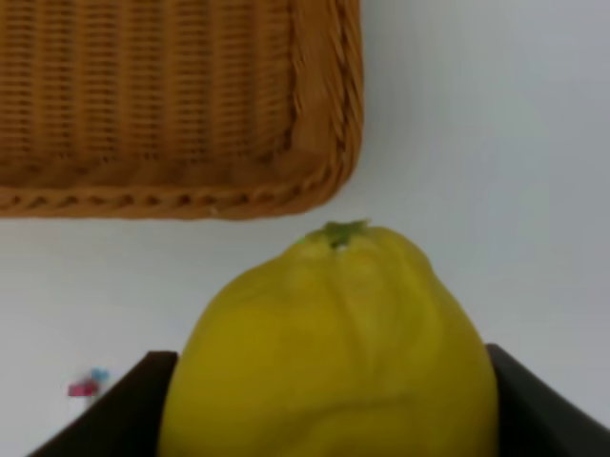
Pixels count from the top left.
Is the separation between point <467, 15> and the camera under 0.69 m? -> yes
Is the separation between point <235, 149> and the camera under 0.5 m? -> yes
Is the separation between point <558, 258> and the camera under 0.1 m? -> no
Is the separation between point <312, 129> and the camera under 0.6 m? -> yes
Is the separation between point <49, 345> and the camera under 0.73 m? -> yes
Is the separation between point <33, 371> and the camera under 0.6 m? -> yes
